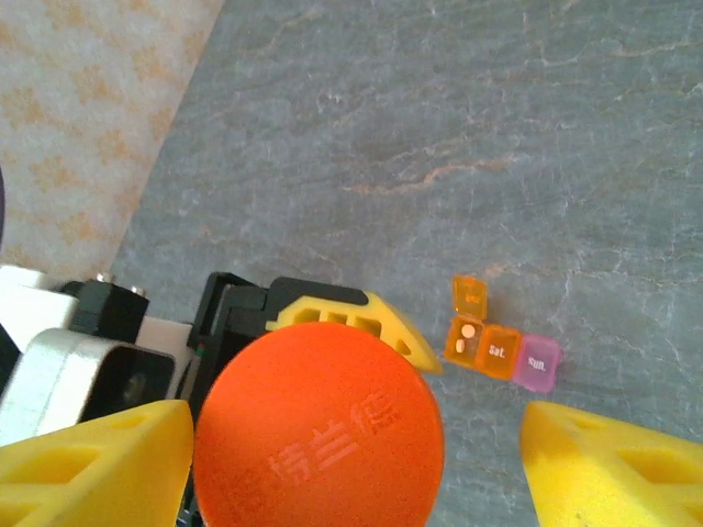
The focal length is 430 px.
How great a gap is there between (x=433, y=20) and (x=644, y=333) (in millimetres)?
369

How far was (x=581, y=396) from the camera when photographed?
0.324 meters

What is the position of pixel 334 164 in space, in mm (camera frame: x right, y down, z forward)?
(-24, -109, 487)

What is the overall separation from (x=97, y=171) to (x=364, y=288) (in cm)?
51.0

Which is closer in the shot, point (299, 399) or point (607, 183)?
point (299, 399)

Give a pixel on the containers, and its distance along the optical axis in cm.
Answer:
[504,349], 33.7 cm

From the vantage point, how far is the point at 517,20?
0.412 meters

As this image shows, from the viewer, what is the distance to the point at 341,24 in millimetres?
526

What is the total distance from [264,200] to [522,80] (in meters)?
0.314

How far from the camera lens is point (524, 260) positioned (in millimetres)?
365

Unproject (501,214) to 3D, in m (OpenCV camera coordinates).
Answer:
(0.130, -0.040, 0.382)

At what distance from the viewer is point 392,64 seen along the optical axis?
47.5 centimetres

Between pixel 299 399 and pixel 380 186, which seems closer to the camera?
pixel 299 399

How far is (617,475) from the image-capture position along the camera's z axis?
2.43 inches

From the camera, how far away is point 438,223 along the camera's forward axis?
410mm

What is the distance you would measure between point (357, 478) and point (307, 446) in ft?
0.037

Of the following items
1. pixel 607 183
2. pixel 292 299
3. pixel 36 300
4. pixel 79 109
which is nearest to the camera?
pixel 36 300

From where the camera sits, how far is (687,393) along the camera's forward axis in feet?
0.963
